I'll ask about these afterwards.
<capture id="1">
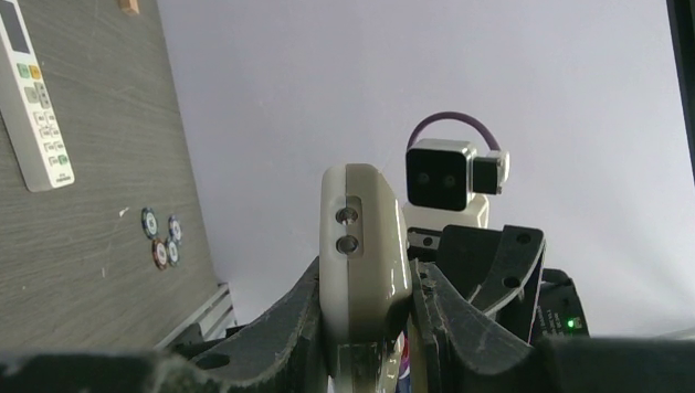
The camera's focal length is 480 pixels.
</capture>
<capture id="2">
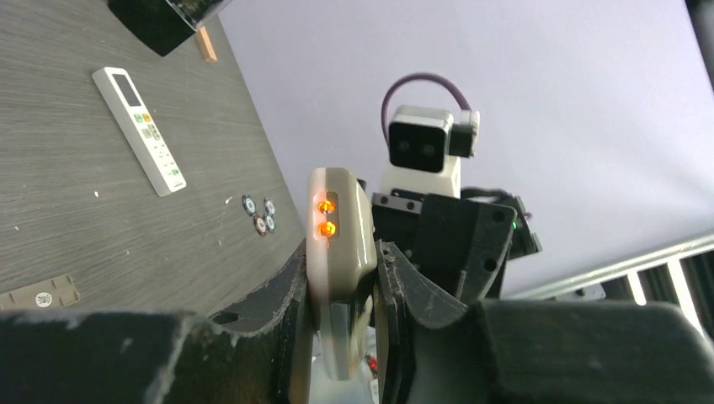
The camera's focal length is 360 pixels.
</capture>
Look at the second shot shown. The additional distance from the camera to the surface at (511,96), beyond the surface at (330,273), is 70.0 centimeters.
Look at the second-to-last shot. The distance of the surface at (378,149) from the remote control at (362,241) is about 75.9 centimeters.
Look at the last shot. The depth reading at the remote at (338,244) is 10.9 centimeters.
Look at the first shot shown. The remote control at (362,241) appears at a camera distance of 11.1 centimeters.
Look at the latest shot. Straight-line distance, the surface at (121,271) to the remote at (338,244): 31.9 centimeters.
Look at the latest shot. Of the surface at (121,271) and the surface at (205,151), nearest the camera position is the surface at (121,271).
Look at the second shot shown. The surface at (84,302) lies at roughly 29.3 centimeters from the camera.
